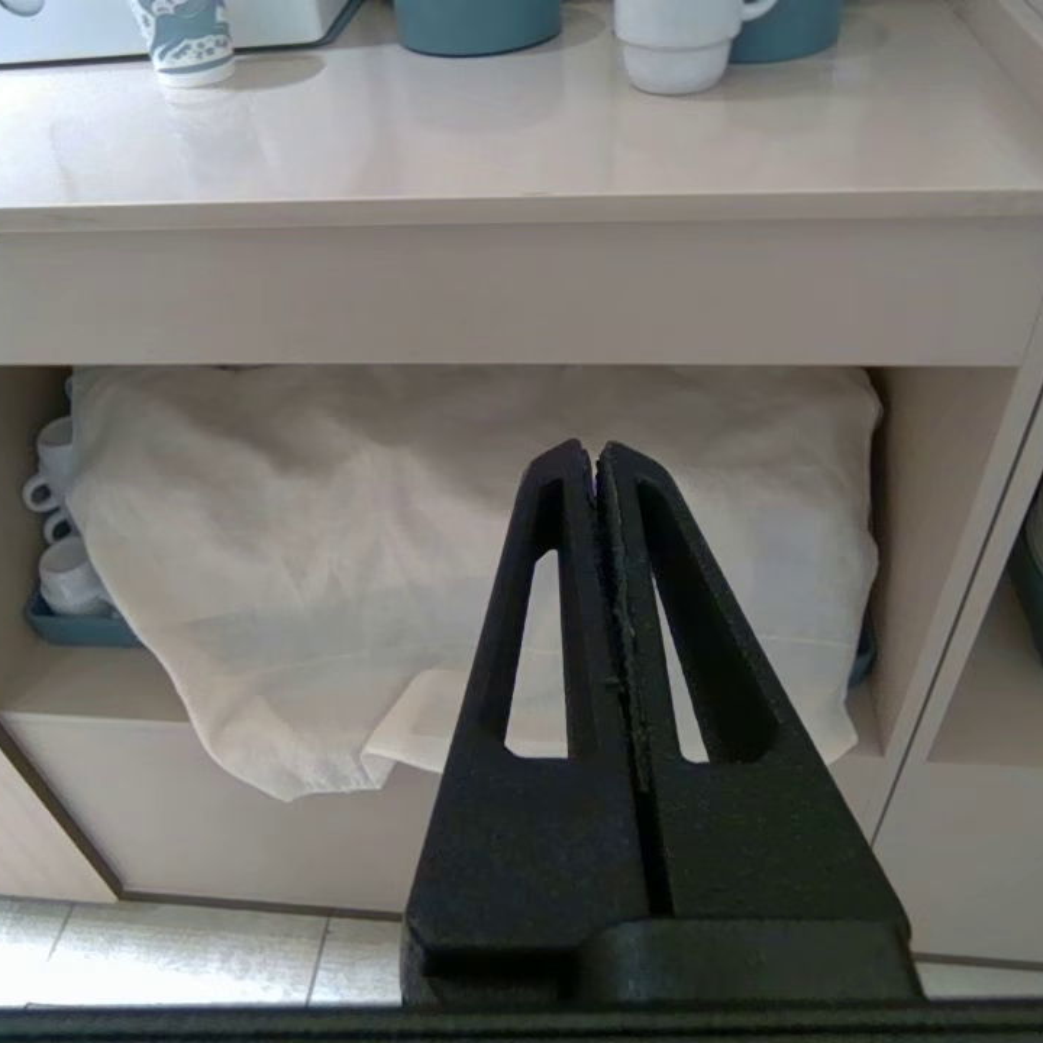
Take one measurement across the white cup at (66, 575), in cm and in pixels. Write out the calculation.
Real size ≈ 7.4 cm
Edge pixels: (52, 544), (84, 614)
Size in pixels = √((84 - 52)² + (614 - 544)²) = 77 px
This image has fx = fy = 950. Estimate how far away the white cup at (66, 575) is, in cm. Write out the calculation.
Depth = focal length × real size / size in pixels = 950 × 7.4 / 77 = 91.3 cm
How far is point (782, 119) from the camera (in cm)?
52.9
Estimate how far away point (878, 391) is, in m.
0.808
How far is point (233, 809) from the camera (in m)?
0.950
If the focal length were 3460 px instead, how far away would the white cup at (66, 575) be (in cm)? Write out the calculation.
Depth = focal length × real size / size in pixels = 3460 × 7.4 / 77 = 332.5 cm
